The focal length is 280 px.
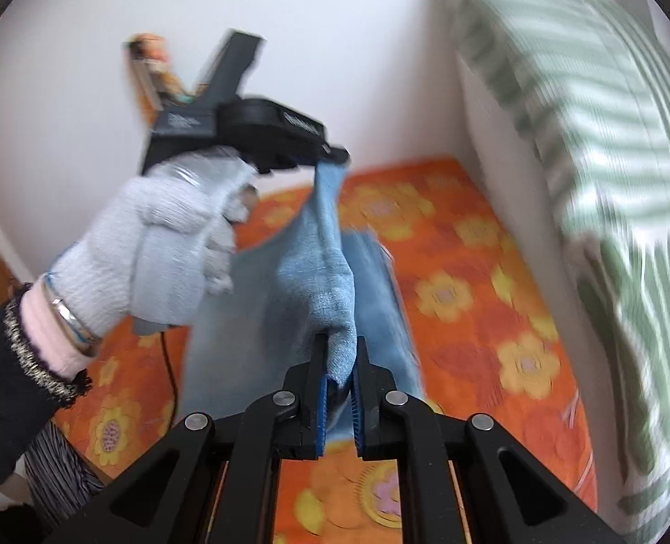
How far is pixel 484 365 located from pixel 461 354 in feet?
0.081

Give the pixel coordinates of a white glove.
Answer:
(109, 262)

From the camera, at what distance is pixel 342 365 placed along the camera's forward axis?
0.098 meters

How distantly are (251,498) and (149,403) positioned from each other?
1.200ft

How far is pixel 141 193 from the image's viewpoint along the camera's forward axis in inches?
5.05

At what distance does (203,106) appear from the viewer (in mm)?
132

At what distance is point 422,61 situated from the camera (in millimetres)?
412

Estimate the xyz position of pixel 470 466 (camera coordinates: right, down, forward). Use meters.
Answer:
(0.035, 0.050, 0.055)

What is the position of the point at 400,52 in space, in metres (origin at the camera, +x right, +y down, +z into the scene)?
(0.122, -0.410, 0.406)

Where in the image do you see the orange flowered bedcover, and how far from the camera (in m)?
(469, 303), 0.279 m

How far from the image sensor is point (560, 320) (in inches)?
9.38

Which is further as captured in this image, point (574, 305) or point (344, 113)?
point (344, 113)

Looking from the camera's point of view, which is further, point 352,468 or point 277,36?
point 277,36

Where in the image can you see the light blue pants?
(314, 267)

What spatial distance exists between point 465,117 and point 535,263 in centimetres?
35.0

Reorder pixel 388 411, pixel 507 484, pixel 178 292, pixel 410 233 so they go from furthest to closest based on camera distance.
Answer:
1. pixel 410 233
2. pixel 178 292
3. pixel 388 411
4. pixel 507 484

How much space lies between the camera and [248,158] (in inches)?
6.93

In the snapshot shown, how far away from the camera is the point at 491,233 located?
1.108ft

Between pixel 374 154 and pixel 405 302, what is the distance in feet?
1.247

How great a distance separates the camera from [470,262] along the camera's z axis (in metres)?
0.318
